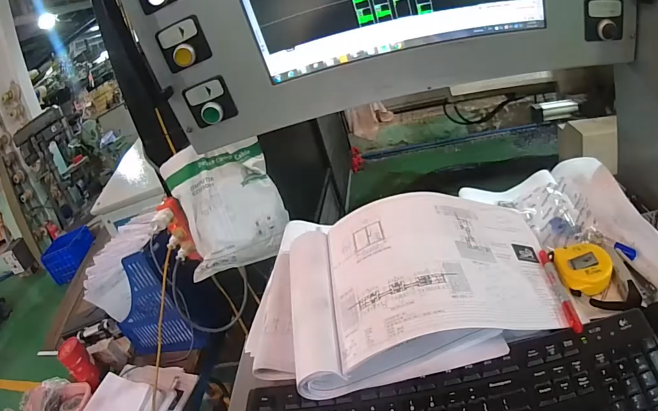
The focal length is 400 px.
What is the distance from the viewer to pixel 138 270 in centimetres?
90.3

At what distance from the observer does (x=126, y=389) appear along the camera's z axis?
2.795 ft

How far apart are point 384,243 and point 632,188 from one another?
40.6 cm

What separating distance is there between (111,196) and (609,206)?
6.977ft

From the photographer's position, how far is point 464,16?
0.407 meters

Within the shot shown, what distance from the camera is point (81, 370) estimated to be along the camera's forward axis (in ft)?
3.005

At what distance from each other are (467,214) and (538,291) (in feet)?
0.424

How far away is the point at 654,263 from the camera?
355mm

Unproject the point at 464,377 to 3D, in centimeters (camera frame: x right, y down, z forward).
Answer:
(12.5, 16.1, 33.0)

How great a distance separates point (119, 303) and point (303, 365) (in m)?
0.823

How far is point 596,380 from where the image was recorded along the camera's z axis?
10.61 inches

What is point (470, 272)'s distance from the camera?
369mm

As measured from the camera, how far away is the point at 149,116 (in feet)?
2.567

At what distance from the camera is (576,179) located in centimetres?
51.4

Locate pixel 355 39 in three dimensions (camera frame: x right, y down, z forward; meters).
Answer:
(0.025, -0.196, 0.437)

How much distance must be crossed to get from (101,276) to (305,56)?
77.2 centimetres

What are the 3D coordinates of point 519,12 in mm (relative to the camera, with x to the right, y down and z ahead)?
(217, -241, 395)

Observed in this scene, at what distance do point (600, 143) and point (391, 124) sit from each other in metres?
2.888
